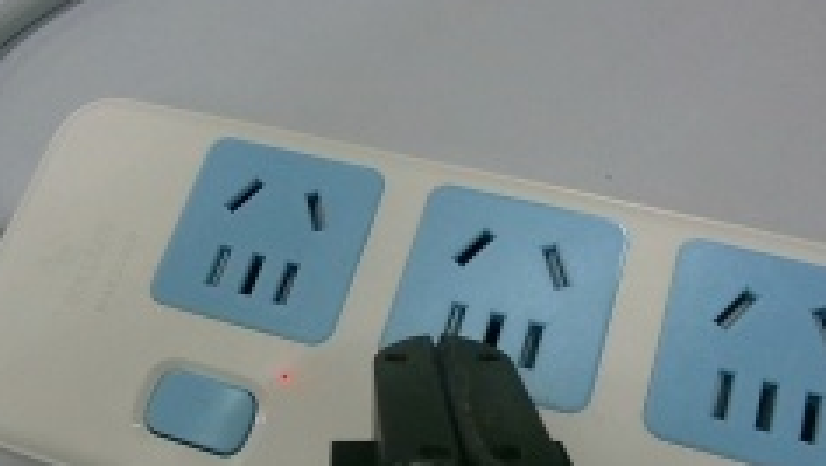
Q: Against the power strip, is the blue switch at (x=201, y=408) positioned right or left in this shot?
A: Left
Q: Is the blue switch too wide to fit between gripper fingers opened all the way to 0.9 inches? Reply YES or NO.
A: NO
